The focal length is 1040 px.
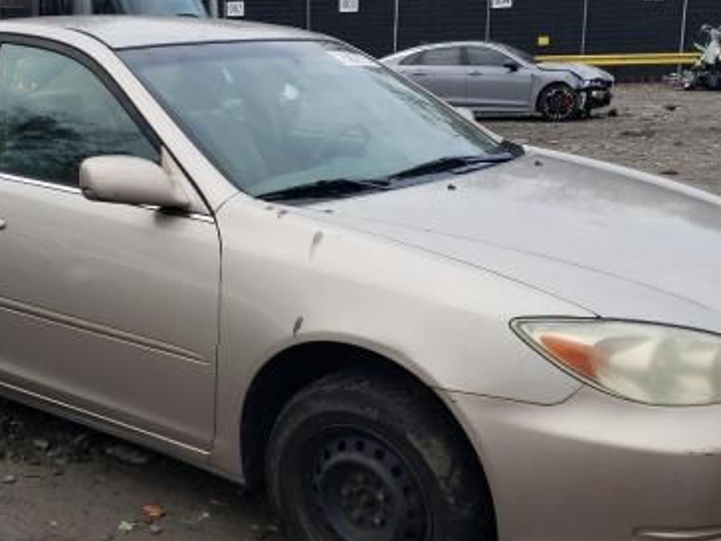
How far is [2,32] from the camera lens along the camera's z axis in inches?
152

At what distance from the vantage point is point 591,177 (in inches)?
150

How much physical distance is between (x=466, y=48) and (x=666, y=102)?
5.57 metres

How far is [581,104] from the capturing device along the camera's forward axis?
59.4ft

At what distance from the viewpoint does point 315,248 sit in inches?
114

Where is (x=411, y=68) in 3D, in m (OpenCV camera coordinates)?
(0.88, -3.57, 18.67)

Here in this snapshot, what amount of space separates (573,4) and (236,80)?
27101mm

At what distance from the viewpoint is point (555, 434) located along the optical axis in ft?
8.22

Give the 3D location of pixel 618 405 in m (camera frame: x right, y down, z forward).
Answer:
(0.61, 0.32, 2.49)

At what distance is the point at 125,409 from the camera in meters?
3.35

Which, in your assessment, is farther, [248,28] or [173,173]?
[248,28]

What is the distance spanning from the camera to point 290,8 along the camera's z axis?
30553 mm

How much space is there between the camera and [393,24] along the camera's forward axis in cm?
2973

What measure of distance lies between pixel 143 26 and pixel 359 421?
1859mm

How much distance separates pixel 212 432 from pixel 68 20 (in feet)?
5.83

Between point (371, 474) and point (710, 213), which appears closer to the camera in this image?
point (371, 474)

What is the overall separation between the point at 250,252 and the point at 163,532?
1.04 meters

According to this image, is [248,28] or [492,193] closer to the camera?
[492,193]

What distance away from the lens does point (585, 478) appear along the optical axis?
249 centimetres

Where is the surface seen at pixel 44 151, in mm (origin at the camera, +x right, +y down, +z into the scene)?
(-1110, -419, 3587)

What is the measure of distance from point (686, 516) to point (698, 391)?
11.6 inches

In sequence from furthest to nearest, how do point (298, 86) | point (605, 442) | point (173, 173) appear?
1. point (298, 86)
2. point (173, 173)
3. point (605, 442)

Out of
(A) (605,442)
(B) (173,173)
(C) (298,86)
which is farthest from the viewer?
(C) (298,86)
